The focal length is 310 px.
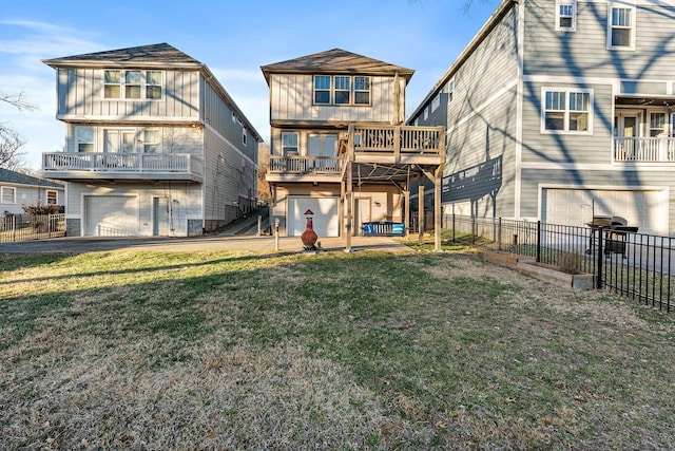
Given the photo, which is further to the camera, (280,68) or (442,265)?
(280,68)

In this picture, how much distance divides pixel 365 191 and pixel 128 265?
11.8 m

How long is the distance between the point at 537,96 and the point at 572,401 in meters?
12.7

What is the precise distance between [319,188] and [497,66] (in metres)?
9.85

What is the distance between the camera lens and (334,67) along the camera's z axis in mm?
16234

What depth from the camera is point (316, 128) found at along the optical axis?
54.7 ft

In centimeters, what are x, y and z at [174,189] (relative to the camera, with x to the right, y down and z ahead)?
(-838, -184, 1616)

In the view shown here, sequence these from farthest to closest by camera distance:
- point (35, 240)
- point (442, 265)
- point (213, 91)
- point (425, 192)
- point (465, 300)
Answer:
point (425, 192)
point (213, 91)
point (35, 240)
point (442, 265)
point (465, 300)

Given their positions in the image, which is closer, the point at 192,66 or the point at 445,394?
the point at 445,394

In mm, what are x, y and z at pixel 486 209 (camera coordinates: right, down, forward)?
(6646, -705, 13984)

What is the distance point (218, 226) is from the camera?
61.0 feet

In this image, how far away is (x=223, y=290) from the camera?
591 cm

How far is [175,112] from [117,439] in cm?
1662

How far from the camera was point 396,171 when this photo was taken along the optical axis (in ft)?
44.0

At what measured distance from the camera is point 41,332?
3951 millimetres

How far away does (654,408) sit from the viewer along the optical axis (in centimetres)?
252

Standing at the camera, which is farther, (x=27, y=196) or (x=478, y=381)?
(x=27, y=196)

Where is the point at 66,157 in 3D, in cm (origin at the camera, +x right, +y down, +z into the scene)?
(-1259, -314, 1462)

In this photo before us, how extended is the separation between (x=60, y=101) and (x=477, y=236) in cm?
2072

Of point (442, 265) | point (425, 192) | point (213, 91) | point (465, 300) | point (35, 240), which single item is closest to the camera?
point (465, 300)

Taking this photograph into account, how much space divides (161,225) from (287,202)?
6.54 metres

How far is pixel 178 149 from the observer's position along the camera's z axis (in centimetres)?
1612

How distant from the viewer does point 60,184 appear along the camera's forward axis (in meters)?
27.0
